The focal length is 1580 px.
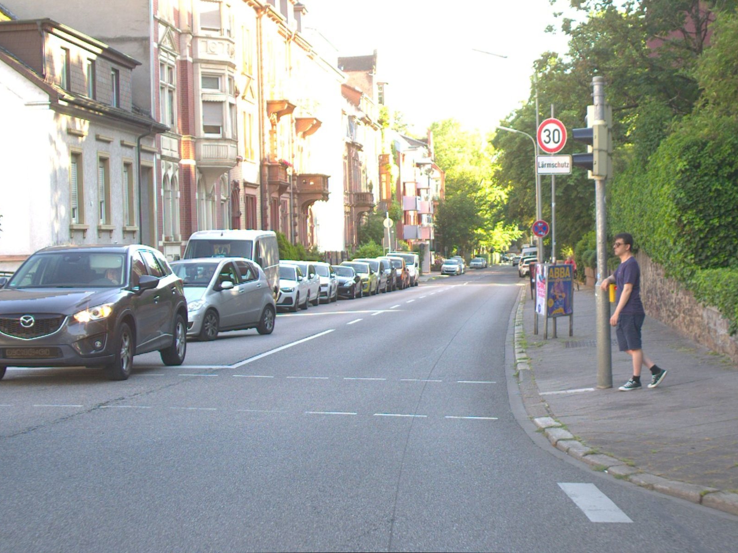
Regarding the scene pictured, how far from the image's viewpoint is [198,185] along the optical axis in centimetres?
5740

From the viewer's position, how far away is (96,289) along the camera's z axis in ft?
62.8

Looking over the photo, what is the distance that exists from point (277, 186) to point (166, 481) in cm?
6335

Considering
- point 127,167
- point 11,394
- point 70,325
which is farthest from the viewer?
point 127,167

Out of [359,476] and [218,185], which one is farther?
[218,185]

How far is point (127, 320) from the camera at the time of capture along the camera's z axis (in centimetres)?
1875

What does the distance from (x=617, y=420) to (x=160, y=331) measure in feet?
25.0

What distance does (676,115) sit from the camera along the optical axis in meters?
29.2

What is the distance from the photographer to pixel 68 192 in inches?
1641

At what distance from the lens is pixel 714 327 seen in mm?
23080

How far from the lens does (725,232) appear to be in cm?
2238

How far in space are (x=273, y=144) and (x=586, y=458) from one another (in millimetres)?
62094

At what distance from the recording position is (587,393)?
56.1 feet

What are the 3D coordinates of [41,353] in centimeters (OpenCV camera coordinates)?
(-375, 87, 1811)

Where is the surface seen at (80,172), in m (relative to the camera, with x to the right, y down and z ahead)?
(-7.85, -2.82, 42.93)

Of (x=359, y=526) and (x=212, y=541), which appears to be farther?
(x=359, y=526)

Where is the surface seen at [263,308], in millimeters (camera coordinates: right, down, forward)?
(-2057, 610, 30648)

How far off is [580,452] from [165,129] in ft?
130

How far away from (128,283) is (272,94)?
178 feet

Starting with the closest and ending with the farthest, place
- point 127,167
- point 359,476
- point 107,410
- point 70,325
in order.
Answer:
point 359,476, point 107,410, point 70,325, point 127,167

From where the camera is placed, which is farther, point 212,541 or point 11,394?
point 11,394

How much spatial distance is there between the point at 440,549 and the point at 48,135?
113ft

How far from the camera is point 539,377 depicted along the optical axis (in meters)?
19.6
